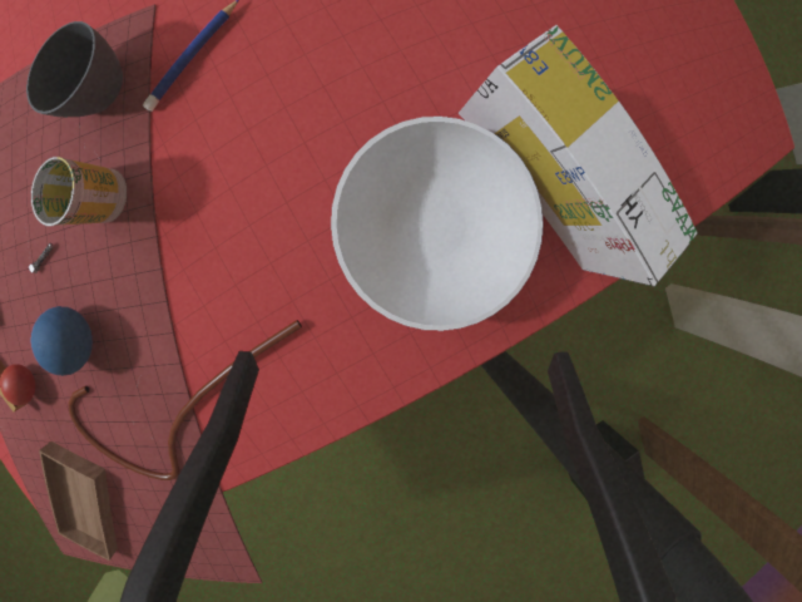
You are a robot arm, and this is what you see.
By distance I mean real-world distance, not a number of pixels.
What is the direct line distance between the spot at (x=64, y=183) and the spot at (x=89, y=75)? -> 8 centimeters
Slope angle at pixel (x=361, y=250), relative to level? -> 52 deg
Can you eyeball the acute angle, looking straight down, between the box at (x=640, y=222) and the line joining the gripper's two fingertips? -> 48 deg
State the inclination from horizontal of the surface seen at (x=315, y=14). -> 0 deg
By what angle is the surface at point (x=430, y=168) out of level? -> 35 deg
